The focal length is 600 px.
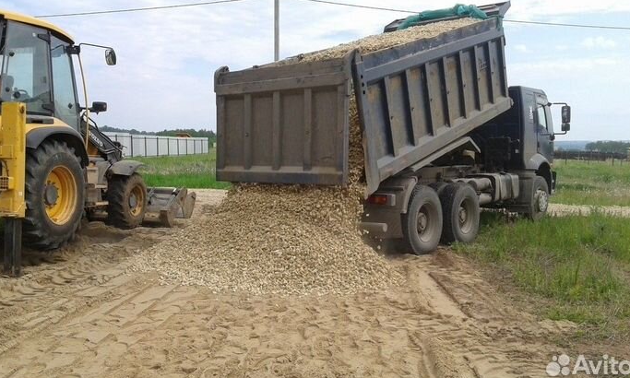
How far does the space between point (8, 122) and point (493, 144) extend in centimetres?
798

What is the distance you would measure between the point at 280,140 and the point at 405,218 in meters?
1.89

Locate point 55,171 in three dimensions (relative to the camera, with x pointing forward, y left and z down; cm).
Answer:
(697, 301, -20)

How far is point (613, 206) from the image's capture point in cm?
1585

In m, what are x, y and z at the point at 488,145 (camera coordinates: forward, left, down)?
(10.91, -3.14, -0.79)

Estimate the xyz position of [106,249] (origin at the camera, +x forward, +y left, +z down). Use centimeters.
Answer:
(780, 271, 78)

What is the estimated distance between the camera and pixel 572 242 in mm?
7986

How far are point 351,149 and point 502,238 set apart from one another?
119 inches

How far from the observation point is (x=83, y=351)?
13.9 ft

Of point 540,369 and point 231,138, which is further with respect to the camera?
point 231,138

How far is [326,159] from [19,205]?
3.22 meters

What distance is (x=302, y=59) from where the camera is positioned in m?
7.93

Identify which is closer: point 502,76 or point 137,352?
point 137,352

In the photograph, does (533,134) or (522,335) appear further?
(533,134)

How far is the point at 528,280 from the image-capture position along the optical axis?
620 cm

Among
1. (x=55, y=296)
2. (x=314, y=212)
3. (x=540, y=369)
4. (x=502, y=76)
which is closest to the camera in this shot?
(x=540, y=369)

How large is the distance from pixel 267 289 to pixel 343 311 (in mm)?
906

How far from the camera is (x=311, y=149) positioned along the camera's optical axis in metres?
6.82

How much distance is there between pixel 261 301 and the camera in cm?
552

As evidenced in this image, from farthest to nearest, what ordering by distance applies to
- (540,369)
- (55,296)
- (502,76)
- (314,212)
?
(502,76)
(314,212)
(55,296)
(540,369)

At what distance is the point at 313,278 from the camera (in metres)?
5.95

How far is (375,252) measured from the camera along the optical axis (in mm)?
7327

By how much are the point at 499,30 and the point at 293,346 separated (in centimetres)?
698
